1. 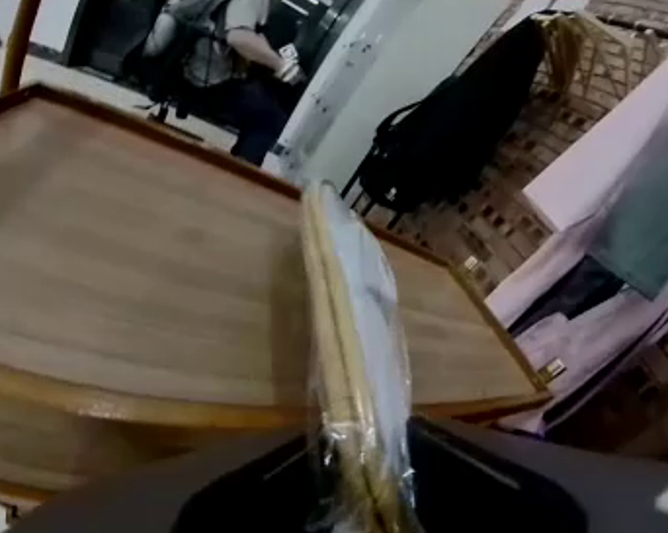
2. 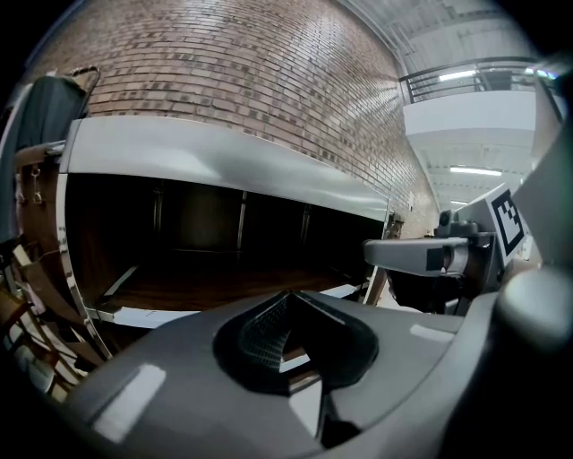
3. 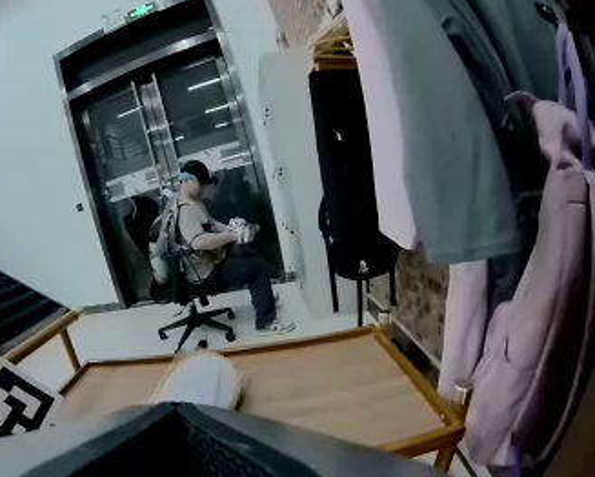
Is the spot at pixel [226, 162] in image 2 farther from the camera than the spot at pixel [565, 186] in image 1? no
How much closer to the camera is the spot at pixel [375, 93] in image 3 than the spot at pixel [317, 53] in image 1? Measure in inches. 69.3 inches
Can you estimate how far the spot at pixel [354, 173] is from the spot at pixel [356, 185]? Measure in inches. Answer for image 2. 36.6 inches
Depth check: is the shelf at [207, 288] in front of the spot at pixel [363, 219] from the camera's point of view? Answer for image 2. yes
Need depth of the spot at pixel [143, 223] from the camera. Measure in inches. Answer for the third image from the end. 7.4 inches
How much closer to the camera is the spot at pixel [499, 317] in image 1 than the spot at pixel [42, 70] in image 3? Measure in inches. 59.5 inches
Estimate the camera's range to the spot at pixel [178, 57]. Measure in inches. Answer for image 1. 45.0 inches
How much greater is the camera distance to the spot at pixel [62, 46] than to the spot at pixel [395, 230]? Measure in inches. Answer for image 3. 64.1 inches
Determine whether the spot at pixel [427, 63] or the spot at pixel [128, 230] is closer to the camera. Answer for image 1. the spot at pixel [128, 230]
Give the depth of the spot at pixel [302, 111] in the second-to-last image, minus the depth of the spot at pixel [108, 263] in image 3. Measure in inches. -75.1 inches
